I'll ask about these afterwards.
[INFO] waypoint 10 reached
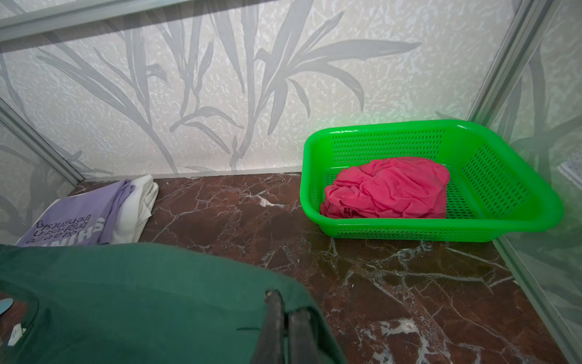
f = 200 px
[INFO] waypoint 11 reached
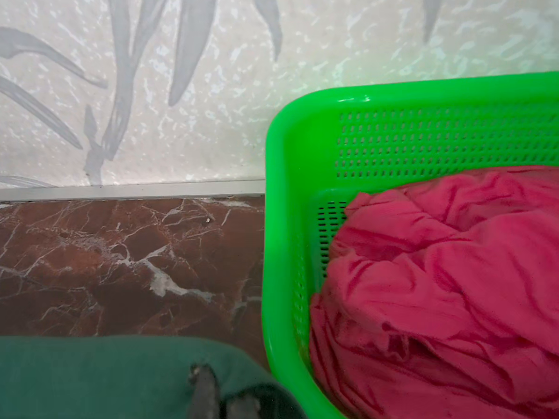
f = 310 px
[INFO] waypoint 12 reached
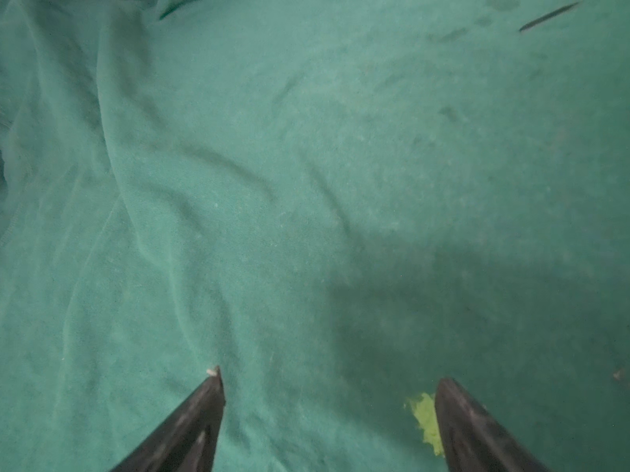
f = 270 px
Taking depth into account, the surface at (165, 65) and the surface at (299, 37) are 13.2 centimeters apart.
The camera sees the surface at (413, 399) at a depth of 12.5 centimeters.
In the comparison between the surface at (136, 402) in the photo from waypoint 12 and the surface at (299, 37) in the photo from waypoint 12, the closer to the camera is the surface at (136, 402) in the photo from waypoint 12.
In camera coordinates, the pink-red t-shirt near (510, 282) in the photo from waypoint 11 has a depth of 24.7 centimeters.
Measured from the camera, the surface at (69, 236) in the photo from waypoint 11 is 32.0 centimeters away.
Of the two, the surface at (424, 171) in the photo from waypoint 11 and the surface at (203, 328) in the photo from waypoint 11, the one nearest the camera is the surface at (203, 328) in the photo from waypoint 11.
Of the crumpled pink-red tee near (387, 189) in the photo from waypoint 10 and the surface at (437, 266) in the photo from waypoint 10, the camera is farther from the crumpled pink-red tee near (387, 189) in the photo from waypoint 10.
